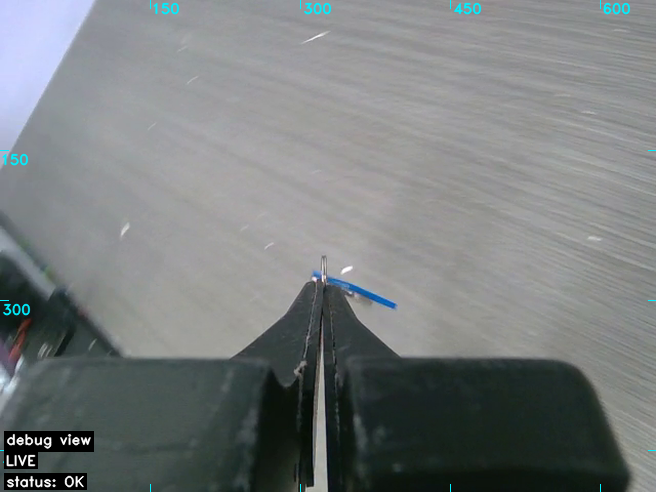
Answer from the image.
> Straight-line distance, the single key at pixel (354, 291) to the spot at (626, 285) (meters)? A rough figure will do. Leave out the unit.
0.18
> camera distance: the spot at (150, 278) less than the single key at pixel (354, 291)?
no
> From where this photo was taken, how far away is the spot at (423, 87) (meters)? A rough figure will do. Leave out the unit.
0.33
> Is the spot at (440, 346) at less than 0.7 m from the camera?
yes
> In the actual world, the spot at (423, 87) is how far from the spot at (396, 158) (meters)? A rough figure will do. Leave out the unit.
0.07
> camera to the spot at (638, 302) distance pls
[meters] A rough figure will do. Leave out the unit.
0.24
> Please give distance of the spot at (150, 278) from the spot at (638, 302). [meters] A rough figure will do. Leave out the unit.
0.41
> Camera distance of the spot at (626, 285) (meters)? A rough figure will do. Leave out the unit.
0.24
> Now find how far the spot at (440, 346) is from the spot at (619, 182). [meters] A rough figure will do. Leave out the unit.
0.16
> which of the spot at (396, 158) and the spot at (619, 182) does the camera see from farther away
spot at (396, 158)
